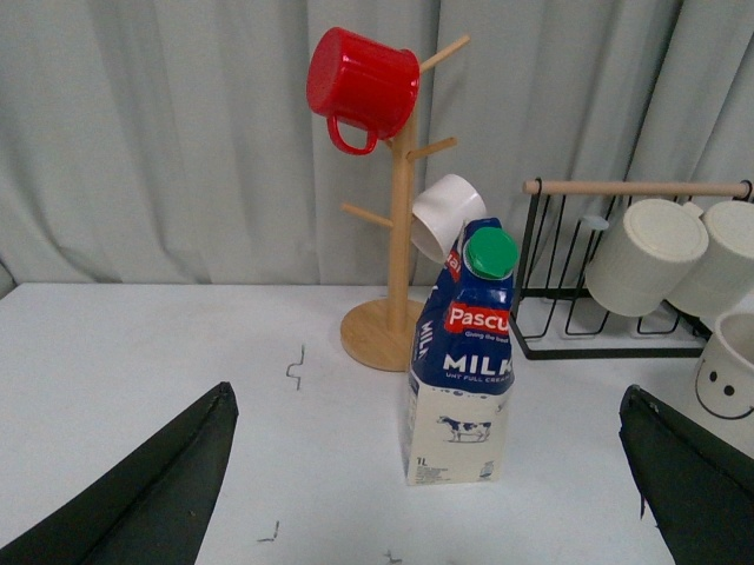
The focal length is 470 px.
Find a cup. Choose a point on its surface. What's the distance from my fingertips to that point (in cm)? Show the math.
Where the fingertips would meet: at (418, 389), depth ≈ 10.2 cm
Cup: at (362, 81), depth ≈ 35.2 cm
Ahead = object depth - fingertip depth = 35.2 - 10.2 = 25.0 cm
Right of the fingertips ≈ -2.0 cm
Down from the fingertips ≈ -17.8 cm
Distance = √(ahead² + right² + down²) = √(25.0² + (-2.0)² + (-17.8)²) = 30.8 cm
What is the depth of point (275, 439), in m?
0.412
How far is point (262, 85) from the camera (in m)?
0.470
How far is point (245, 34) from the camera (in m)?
0.443
